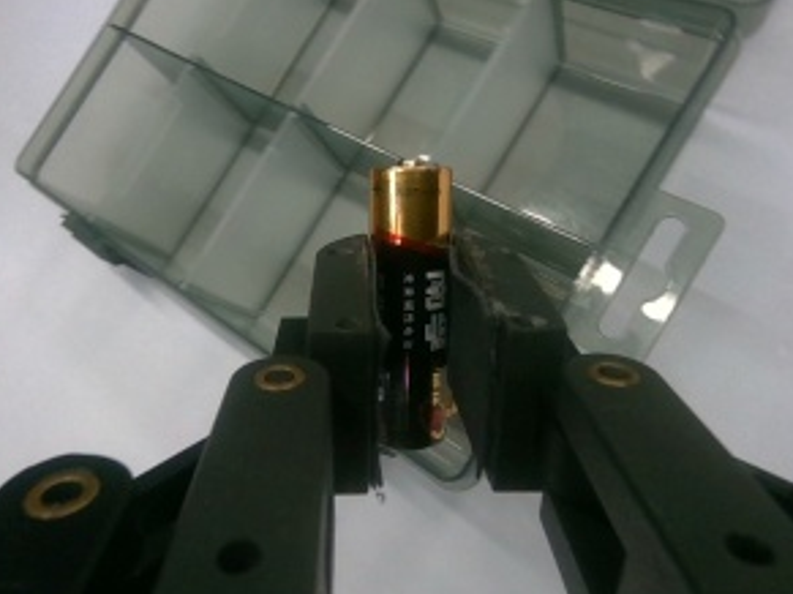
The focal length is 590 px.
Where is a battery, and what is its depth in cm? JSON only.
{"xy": [410, 211], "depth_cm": 8.8}
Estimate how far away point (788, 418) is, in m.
0.150
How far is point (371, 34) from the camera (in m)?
0.187
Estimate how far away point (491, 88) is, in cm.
16.3
